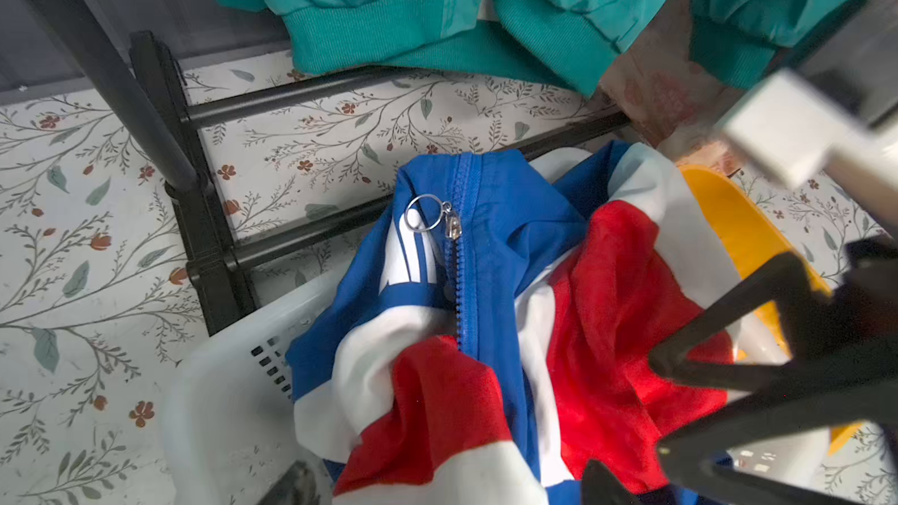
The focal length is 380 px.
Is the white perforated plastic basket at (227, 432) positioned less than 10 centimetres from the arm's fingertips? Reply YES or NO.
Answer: NO
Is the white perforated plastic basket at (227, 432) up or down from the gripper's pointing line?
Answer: down
